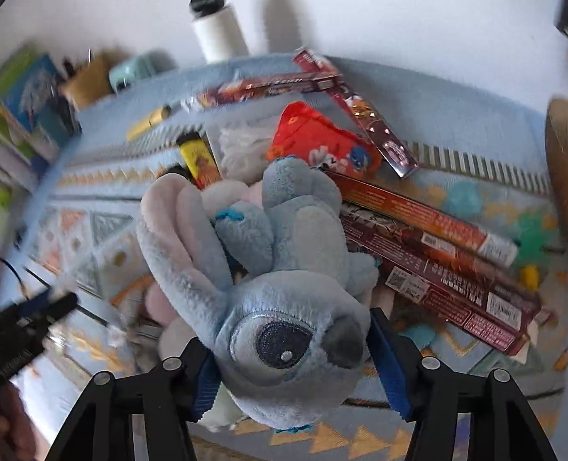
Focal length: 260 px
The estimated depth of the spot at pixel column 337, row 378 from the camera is 3.1 inches.
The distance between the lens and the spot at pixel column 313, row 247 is 4.0 inches.
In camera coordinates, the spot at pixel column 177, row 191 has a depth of 3.8 inches.
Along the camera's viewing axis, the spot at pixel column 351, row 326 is 3.3 inches out.
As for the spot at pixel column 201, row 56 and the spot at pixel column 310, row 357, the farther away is the spot at pixel column 201, row 56.
